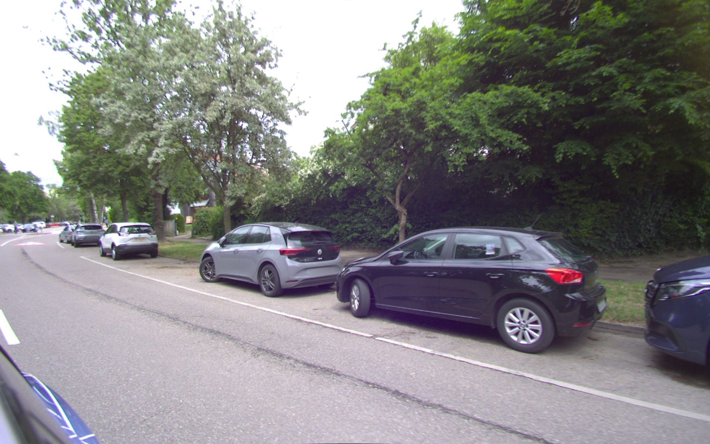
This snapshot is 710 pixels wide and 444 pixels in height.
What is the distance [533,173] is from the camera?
8.88 meters

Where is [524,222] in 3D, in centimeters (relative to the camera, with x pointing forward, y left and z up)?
(1058, -502, -6)

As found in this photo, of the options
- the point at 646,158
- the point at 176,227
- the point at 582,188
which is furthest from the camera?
the point at 176,227

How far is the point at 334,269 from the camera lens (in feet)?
26.6

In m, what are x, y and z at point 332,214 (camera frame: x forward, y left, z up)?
(16.14, 0.72, 0.28)

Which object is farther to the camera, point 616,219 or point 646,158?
point 616,219

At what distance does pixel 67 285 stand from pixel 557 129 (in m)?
14.1

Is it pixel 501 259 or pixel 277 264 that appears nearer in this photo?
pixel 501 259

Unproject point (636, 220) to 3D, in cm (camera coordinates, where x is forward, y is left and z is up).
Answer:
(1013, -790, 0)

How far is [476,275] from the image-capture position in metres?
4.64

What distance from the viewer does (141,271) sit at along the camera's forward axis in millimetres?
12563

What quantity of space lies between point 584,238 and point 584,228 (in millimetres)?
292

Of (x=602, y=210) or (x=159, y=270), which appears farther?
(x=159, y=270)

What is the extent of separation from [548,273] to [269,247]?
5406mm

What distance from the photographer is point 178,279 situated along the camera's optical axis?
10.7 m

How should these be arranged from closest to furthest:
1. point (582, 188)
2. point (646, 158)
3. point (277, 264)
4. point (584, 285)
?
point (584, 285)
point (277, 264)
point (646, 158)
point (582, 188)

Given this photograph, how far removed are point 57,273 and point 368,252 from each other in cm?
1074

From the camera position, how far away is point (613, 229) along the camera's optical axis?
10118 mm

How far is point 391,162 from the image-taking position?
39.8ft

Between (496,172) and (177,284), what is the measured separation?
8814 millimetres

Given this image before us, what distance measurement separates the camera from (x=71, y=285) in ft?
32.3

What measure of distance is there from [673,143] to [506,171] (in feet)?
11.1

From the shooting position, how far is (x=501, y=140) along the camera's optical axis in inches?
343
